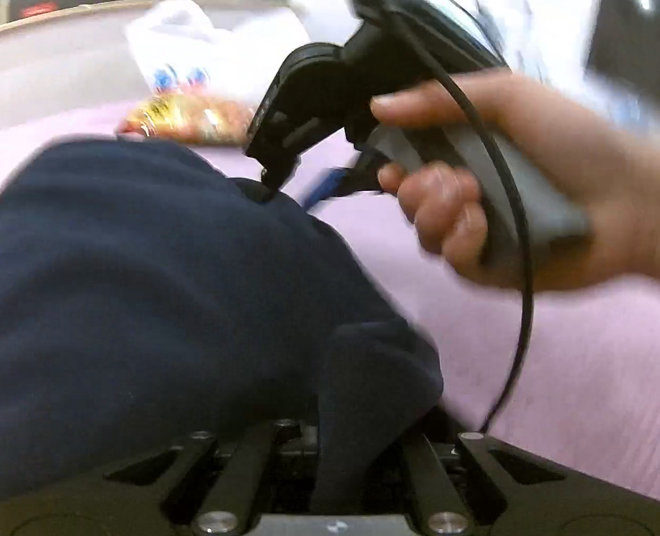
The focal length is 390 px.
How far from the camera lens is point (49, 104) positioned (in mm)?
1272

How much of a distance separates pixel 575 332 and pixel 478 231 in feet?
0.662

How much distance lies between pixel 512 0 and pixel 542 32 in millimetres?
256

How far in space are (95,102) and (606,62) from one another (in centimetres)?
218.4

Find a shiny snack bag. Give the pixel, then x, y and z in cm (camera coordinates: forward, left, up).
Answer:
(185,117), at (55.0, 22.1, 23.6)

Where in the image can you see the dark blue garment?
[138, 282]

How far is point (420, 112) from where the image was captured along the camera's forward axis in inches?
5.66

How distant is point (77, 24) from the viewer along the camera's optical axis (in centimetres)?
119.6

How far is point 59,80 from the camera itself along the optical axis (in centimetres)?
126.0

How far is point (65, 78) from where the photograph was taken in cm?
127.2

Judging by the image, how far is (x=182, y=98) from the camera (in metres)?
0.581

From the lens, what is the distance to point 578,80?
1.376 metres

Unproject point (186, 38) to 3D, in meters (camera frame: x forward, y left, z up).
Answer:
(0.798, 0.346, 0.571)

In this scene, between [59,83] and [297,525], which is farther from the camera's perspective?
[59,83]

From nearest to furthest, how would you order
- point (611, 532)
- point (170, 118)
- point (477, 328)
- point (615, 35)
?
point (611, 532) → point (477, 328) → point (170, 118) → point (615, 35)

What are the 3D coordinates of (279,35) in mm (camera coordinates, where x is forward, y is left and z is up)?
(756, 111, 515)

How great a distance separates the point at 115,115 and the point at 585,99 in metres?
1.782

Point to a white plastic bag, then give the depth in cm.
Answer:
[180,46], 77.2 cm

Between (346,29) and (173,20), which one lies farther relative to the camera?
(346,29)

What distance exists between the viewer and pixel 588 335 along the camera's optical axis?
0.270 meters
